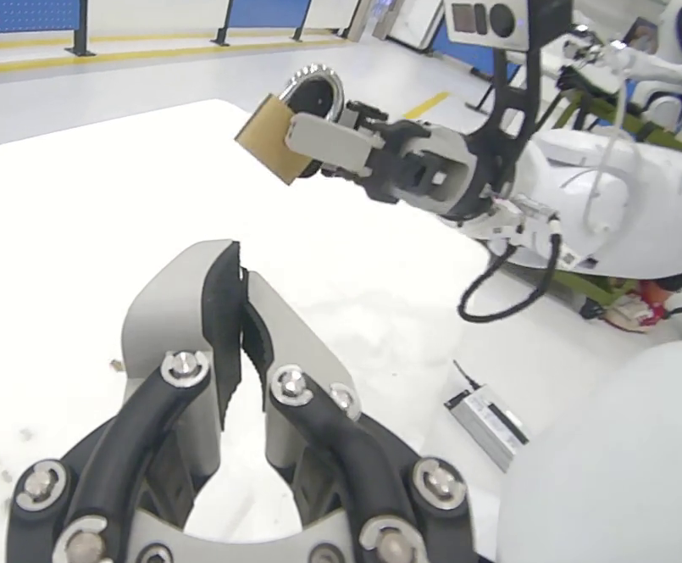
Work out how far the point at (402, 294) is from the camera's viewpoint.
54.1 cm

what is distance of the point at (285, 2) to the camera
388.5 cm

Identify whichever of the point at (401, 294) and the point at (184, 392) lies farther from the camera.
the point at (401, 294)

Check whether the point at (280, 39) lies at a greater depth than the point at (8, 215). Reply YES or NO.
YES

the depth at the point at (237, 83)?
267.1 cm

